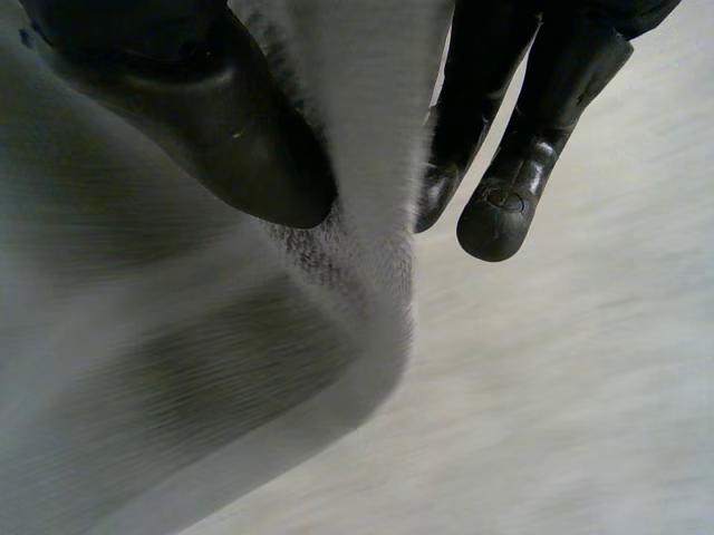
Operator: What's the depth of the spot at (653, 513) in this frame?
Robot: 0.55 meters
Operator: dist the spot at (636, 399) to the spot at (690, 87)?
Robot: 0.40 meters
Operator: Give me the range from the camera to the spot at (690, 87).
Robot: 0.55 meters
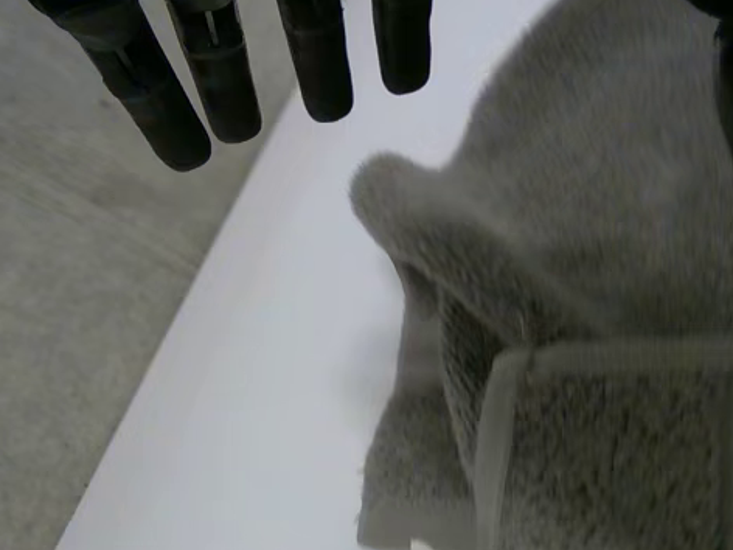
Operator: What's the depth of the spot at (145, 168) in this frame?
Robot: 0.62 meters
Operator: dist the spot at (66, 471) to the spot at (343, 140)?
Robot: 0.39 meters
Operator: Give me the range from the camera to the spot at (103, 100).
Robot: 0.61 meters
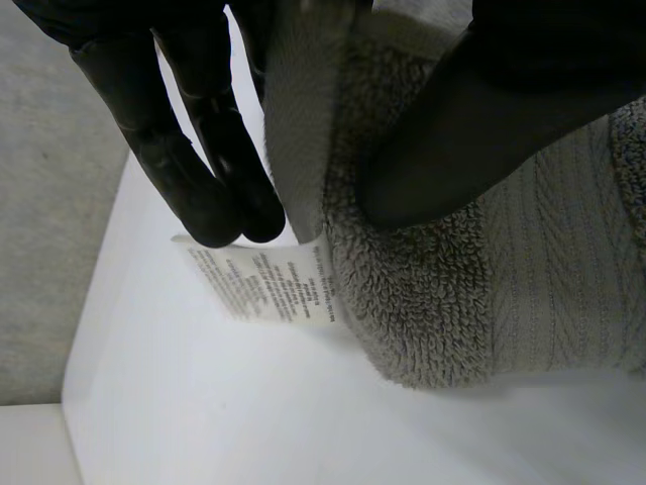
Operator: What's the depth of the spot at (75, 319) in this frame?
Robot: 0.60 meters
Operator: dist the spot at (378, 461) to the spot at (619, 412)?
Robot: 0.10 meters
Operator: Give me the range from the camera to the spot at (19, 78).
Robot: 0.50 meters
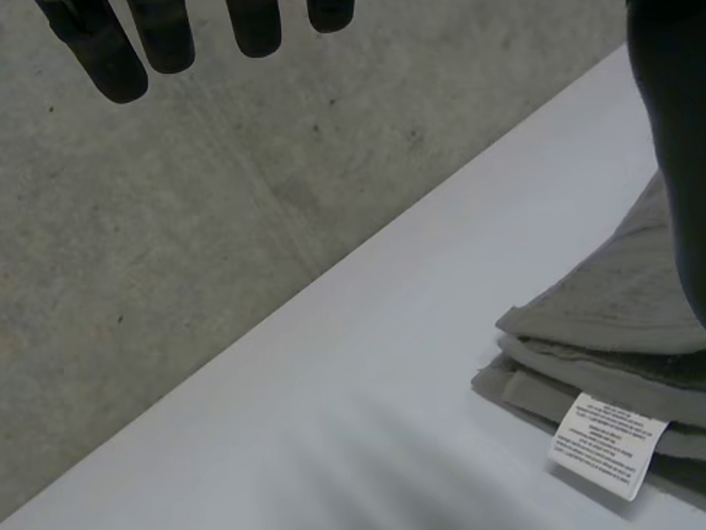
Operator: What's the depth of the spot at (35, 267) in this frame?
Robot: 0.57 meters
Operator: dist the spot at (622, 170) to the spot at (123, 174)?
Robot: 0.50 meters
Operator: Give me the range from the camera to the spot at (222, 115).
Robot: 0.64 meters
